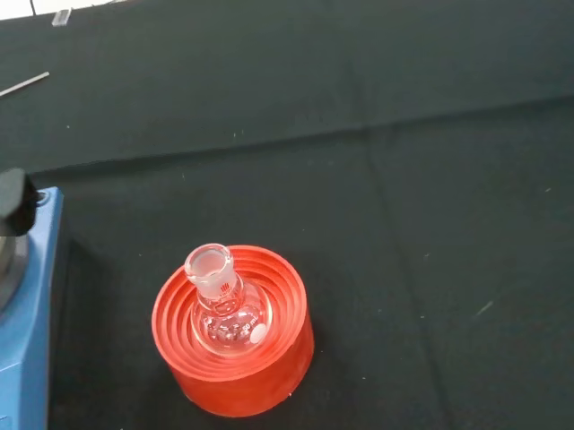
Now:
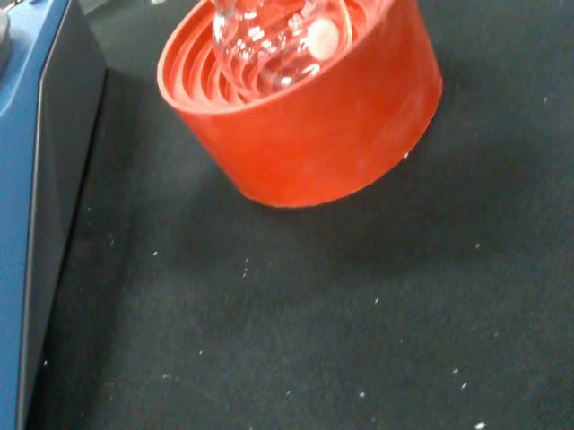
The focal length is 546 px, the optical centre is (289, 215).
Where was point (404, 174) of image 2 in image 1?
[288, 407]
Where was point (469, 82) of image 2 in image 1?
[328, 350]
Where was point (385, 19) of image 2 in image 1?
[294, 342]
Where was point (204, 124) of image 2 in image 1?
[185, 377]
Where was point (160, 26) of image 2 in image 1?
[117, 211]
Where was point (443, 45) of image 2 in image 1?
[317, 315]
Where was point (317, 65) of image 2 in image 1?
[252, 347]
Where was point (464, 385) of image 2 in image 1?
out of view
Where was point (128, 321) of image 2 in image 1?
out of view
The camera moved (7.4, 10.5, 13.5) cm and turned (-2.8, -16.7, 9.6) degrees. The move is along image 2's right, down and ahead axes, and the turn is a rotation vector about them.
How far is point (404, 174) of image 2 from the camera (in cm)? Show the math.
In image 1: (288, 407)
Lens distortion: small
With the camera's turn undone = (288, 407) rotated by (2.8, 16.7, -9.6) degrees = (481, 370)
Parallax in y = 370 - 174 = 196 px
Pixels from centre = 370 - 215 = 155 px
Depth = (focal length * move down - pixels from centre * move ahead) / parallax = (546 * 10.5 - 155 * 13.5) / 196 = (5733 - 2092.5) / 196 = 3640.5 / 196 = 18.6 cm
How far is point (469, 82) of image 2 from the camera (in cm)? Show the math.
In image 1: (328, 350)
Lens distortion: small
With the camera's turn undone = (328, 350) rotated by (2.8, 16.7, -9.6) degrees = (516, 308)
Parallax in y = 308 - 82 = 226 px
Pixels from centre = 308 - 215 = 93 px
Depth = (focal length * move down - pixels from centre * move ahead) / parallax = (546 * 10.5 - 93 * 13.5) / 226 = (5733 - 1255.5) / 226 = 4477.5 / 226 = 19.8 cm
